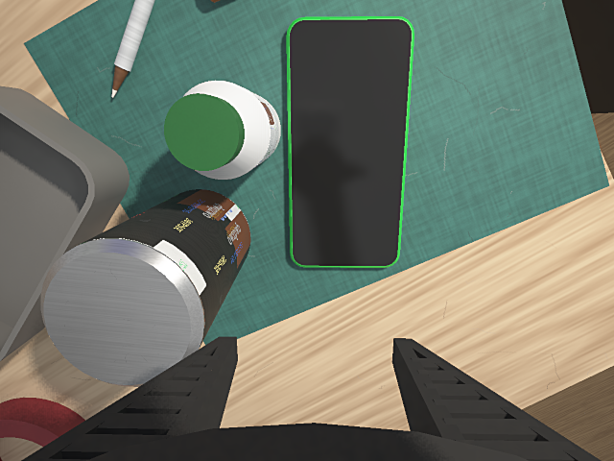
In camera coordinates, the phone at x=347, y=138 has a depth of 23.8 cm.
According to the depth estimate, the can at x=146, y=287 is 14.4 cm from the camera.
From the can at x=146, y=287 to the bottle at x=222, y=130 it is 6.8 cm.
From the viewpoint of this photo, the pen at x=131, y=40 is 22.5 cm away.
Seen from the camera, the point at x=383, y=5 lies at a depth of 22.5 cm.
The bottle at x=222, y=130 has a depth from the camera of 15.0 cm.
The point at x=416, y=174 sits 25.1 cm from the camera.
